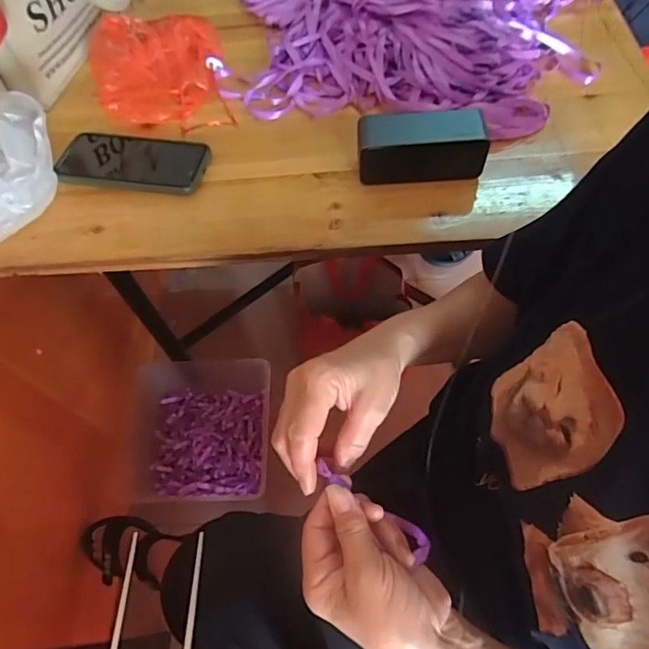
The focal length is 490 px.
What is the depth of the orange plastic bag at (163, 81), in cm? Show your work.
Endpoints: (89, 62), (221, 62)
Real span ≈ 16.2 cm
Span in pixels = 221 - 89 = 132 px
Distance = focal length × real span / span in pixels = 490 × 16.2 / 132 = 60.1 cm
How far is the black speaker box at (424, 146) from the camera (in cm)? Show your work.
Endpoints: (358, 151), (490, 143)
Real span ≈ 13.8 cm
Span in pixels = √((490 - 358)² + (151 - 143)²) = 132 px
Distance = focal length × real span / span in pixels = 490 × 13.8 / 132 = 51.2 cm
